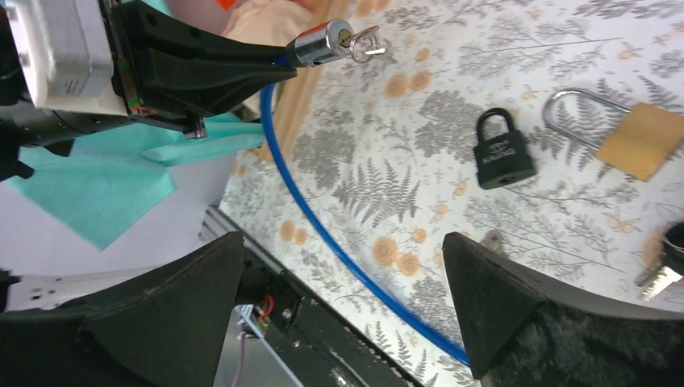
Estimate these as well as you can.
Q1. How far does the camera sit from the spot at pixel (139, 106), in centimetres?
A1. 20.5 centimetres

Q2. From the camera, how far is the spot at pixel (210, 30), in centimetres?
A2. 70.0 centimetres

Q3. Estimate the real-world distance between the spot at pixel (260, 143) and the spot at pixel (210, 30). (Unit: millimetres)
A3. 276 millimetres

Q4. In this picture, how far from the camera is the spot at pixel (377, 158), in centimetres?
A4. 50.7 centimetres

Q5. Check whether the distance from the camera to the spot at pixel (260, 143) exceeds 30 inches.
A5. no

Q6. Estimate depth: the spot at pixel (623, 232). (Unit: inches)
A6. 12.0 inches

